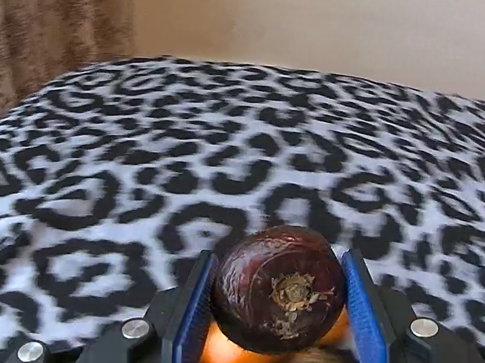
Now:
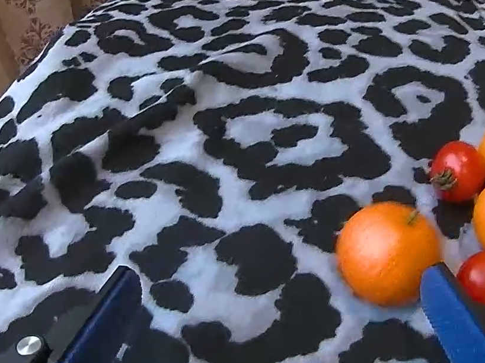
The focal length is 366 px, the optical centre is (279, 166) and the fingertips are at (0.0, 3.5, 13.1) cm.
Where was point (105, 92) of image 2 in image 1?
out of view
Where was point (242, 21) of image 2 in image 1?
[80, 162]
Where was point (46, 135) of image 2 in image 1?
out of view
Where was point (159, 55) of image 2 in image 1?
[14, 197]
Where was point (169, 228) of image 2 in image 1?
[11, 338]
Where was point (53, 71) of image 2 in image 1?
out of view
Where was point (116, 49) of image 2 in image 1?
out of view
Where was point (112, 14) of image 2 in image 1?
out of view
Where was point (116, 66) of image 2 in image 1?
out of view
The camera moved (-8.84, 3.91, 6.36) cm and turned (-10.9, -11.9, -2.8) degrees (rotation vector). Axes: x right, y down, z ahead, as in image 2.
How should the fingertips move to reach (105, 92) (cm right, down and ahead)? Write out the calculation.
In image 1: out of view, so can't triangulate
Depth by eye ~ 20.2 cm
Right of the camera ~ -10.6 cm
Down from the camera ~ -4.5 cm
Offset = (right, down, depth) - fingertips = (-10.6, -4.5, 20.2) - (0.0, 3.5, 13.1) = (-10.6, -8.0, 7.1) cm
Would the fingertips close on that exact spot? no
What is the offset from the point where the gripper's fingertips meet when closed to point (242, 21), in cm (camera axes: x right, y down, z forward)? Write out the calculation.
In image 1: (80, 162)
Lens distortion: too large to triangulate
Depth by eye ~ 26.0 cm
Right of the camera ~ -2.7 cm
Down from the camera ~ -10.9 cm
Offset = (right, down, depth) - fingertips = (-2.7, -10.9, 26.0) - (0.0, 3.5, 13.1) = (-2.7, -14.4, 12.9) cm
Would the fingertips close on that exact spot? no
